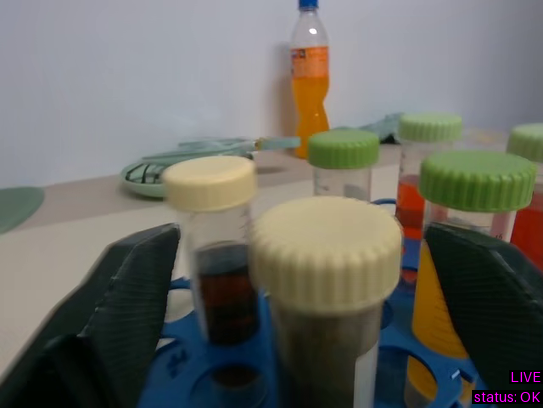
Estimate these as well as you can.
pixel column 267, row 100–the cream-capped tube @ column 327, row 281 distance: 22.6 inches
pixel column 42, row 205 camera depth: 17.7 inches
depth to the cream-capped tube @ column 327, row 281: 2.6 inches
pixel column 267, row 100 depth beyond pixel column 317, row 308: 21.1 inches
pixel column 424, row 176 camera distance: 4.5 inches
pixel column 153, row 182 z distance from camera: 18.0 inches
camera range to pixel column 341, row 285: 2.6 inches
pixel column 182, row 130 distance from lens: 22.5 inches
